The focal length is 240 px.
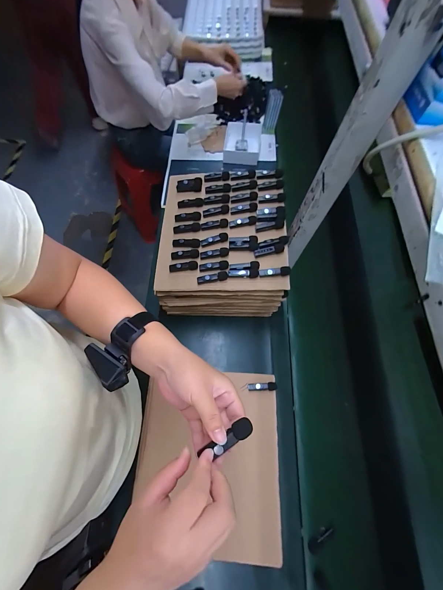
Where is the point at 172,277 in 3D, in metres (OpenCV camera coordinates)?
(-0.117, -0.036, 0.548)

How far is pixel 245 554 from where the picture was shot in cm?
40.8

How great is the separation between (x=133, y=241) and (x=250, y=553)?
1599 millimetres

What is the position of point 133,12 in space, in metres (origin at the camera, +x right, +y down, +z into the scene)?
(-0.287, -0.886, 0.830)

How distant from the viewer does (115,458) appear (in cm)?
32.4

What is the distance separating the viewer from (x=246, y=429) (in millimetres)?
248

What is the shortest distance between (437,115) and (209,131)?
834mm

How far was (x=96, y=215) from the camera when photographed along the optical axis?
5.460ft

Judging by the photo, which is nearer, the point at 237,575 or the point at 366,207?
the point at 237,575

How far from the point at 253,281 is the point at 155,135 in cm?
95.1

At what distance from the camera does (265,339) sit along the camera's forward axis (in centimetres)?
65.9

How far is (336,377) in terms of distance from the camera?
0.74m

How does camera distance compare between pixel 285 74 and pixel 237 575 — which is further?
pixel 285 74

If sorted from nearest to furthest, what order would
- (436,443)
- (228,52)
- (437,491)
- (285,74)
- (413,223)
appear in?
(413,223) → (437,491) → (436,443) → (228,52) → (285,74)

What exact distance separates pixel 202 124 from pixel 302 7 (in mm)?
765

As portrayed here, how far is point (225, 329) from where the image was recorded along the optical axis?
2.183ft

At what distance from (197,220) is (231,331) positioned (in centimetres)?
30.6

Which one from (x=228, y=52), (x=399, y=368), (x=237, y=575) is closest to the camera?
(x=237, y=575)

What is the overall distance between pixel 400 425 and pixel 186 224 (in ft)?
2.58

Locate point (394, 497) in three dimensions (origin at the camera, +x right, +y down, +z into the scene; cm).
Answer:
(42.1, 50.4, 57.1)

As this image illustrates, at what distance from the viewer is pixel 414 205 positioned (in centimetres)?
29.3

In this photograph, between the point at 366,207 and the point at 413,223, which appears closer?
the point at 413,223

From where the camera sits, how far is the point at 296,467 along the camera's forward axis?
54.6 centimetres
